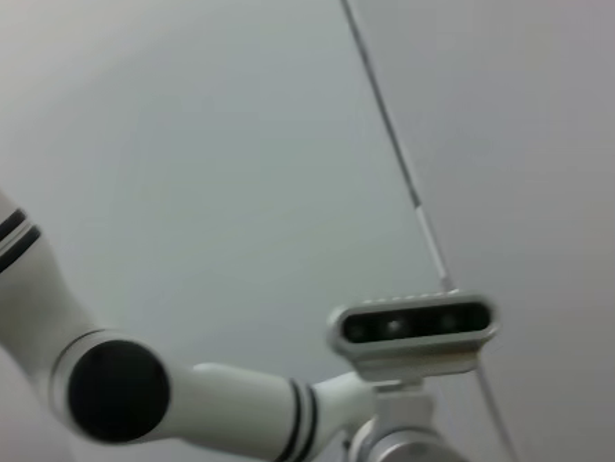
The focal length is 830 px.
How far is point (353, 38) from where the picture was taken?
794mm

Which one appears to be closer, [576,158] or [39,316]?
[39,316]

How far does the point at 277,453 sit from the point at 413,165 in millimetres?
350

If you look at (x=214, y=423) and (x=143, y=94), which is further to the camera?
(x=143, y=94)

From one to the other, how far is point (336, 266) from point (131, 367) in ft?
1.14

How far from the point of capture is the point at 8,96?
2.743 feet

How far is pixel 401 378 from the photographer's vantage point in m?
0.51

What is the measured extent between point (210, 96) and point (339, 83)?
0.403ft

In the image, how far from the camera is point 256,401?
494 mm

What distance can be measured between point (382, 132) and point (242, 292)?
0.20 metres

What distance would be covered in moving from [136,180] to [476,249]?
0.33 meters

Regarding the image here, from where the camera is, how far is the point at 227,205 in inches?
31.10

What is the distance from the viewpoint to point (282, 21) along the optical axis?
801 millimetres

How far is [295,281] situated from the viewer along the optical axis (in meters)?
0.77

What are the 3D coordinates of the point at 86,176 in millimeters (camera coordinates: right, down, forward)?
(-217, -54, 815)

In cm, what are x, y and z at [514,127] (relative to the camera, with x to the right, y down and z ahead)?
(18.6, -9.2, 77.1)

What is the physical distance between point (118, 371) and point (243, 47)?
1.449 feet

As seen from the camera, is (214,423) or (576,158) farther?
(576,158)

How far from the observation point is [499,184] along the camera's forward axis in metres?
0.77

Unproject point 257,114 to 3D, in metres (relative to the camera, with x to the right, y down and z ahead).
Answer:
(-0.047, -0.110, 0.796)

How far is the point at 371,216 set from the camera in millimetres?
772
